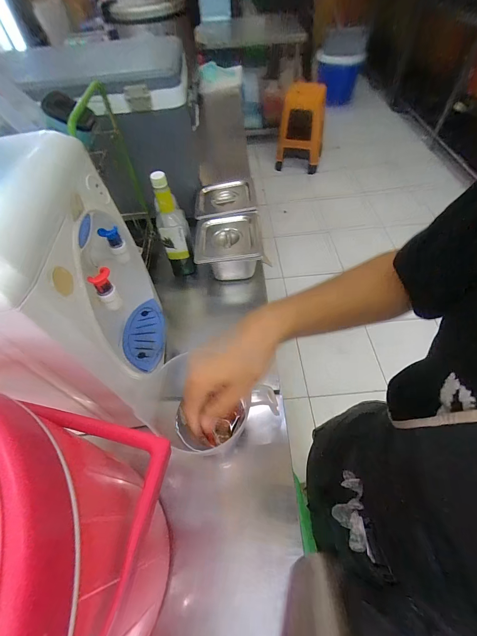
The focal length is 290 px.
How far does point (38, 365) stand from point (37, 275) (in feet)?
0.420

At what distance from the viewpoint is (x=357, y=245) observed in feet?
6.681

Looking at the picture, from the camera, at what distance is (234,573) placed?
46.8 centimetres

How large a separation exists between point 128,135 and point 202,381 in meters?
0.657

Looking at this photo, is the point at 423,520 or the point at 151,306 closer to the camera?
the point at 423,520

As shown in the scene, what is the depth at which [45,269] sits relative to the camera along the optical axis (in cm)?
30.3

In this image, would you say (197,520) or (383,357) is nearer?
(197,520)

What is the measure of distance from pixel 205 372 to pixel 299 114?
2.537m

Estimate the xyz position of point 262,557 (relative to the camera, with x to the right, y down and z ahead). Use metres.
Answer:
(0.039, 0.386, 0.473)

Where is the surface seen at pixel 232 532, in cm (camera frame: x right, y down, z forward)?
(-0.9, 35.8, 49.1)

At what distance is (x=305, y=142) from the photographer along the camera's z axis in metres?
2.401

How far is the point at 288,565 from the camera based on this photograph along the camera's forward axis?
0.463 m

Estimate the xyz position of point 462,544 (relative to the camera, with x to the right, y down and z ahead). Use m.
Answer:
(0.278, 0.281, 0.364)

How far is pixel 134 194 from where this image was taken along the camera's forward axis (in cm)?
79.3

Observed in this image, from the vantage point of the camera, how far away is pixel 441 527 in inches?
15.01

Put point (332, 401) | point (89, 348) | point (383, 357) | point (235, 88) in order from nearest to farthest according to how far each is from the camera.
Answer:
1. point (89, 348)
2. point (383, 357)
3. point (332, 401)
4. point (235, 88)

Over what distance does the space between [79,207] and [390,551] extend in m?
0.600

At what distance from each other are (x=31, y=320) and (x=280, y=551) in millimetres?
495

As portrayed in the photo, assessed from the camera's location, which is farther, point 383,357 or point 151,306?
point 383,357

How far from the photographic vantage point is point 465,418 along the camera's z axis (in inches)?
8.41

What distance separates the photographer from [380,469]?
446mm

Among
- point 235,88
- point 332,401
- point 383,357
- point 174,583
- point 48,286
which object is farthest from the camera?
point 235,88

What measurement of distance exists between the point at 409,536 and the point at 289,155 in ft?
8.690
